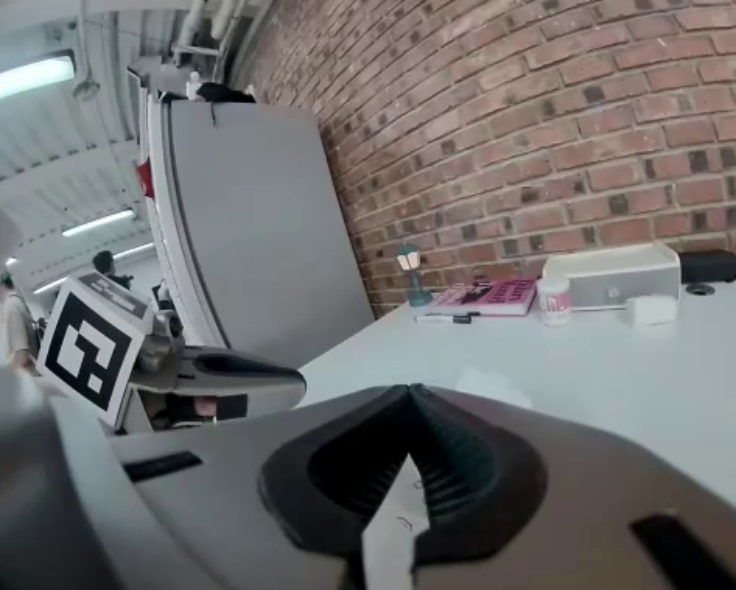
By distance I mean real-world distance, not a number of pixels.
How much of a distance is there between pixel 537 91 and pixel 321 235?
2.344 feet

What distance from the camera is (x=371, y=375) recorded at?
408 mm

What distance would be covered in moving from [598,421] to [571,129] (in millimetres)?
519

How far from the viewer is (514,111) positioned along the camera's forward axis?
362 mm

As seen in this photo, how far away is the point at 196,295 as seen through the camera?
0.527m

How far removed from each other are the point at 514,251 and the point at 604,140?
12.65 inches

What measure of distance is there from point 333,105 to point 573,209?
2.842ft

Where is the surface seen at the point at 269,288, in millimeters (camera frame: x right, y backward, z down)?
(-277, -656, -15)

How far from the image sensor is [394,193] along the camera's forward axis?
2.273 ft

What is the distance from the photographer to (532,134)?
358 mm

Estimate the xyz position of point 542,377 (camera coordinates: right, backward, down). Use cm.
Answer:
(21.5, -24.3, 11.1)

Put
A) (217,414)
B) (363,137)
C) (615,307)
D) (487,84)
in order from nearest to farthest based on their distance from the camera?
(217,414) < (615,307) < (487,84) < (363,137)

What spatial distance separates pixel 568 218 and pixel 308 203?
0.729m

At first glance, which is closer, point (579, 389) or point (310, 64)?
point (579, 389)

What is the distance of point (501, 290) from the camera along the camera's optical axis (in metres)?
0.479

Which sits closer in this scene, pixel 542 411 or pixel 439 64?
pixel 542 411

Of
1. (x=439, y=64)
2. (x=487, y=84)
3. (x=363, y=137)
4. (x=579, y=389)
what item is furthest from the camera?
(x=363, y=137)

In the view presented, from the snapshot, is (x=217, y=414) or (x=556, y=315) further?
(x=556, y=315)

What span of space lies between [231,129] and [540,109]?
80.2cm

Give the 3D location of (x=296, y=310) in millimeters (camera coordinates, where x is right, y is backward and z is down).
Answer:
(-214, -707, 48)

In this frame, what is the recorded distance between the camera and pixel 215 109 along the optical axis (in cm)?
51.5

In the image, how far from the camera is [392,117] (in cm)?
58.5

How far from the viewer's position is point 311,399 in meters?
0.400
